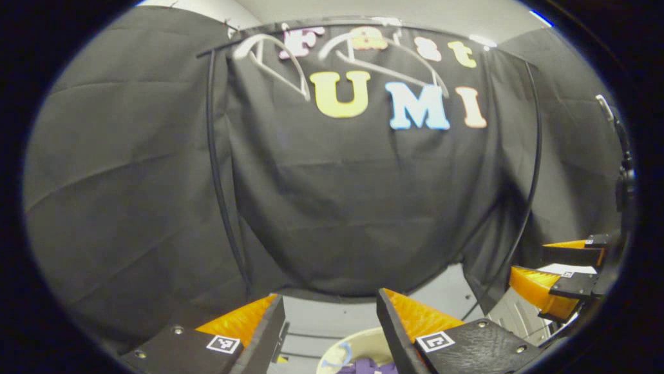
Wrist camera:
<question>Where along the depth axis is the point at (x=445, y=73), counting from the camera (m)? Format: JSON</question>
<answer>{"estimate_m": 0.834}</answer>
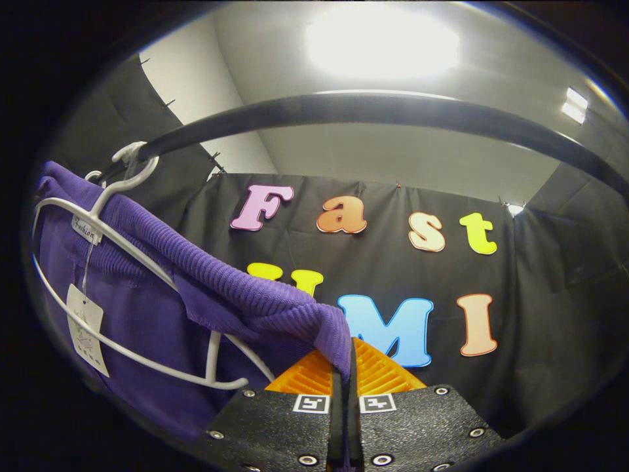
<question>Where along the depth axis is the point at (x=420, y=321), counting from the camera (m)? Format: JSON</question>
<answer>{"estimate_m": 0.608}</answer>
